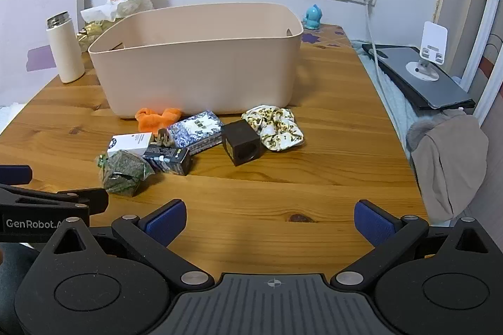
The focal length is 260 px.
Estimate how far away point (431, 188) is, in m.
0.472
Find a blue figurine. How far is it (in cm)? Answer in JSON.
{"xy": [313, 15], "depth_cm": 65.8}
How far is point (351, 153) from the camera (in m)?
0.325
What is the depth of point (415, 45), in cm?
75.9
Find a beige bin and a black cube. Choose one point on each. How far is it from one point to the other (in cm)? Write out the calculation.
Beige bin: pixel (219, 58), depth ≈ 29.5 cm
Black cube: pixel (243, 145), depth ≈ 28.6 cm
Gap in the image plane ≈ 10.6 cm
Depth gap = 29.5 − 28.6 = 0.9 cm
Distance = √(gap in the image plane² + depth gap²) = √(10.6² + 0.9²) = 10.6 cm
